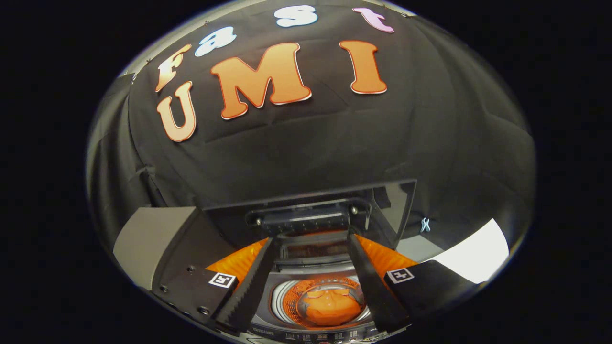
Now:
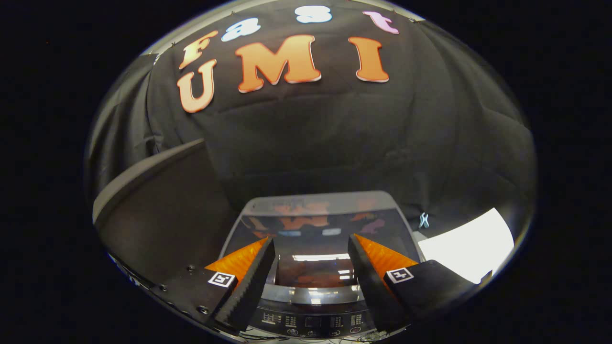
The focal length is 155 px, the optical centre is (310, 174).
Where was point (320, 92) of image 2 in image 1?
[312, 113]
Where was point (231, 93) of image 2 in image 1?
[215, 120]
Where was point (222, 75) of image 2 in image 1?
[201, 99]
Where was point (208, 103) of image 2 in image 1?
[193, 132]
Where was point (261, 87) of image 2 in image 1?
[246, 111]
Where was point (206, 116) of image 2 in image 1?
[193, 146]
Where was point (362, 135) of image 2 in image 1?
[360, 155]
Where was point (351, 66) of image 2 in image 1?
[344, 77]
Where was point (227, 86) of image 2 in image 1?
[209, 112]
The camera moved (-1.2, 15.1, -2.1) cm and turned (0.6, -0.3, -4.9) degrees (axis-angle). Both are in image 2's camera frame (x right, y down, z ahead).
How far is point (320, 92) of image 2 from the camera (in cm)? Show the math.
In image 1: (312, 113)
Lens distortion: too large to triangulate
Depth ~ 61.4 cm
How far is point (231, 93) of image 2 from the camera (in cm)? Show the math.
In image 1: (215, 120)
Lens distortion: too large to triangulate
Depth ~ 58.4 cm
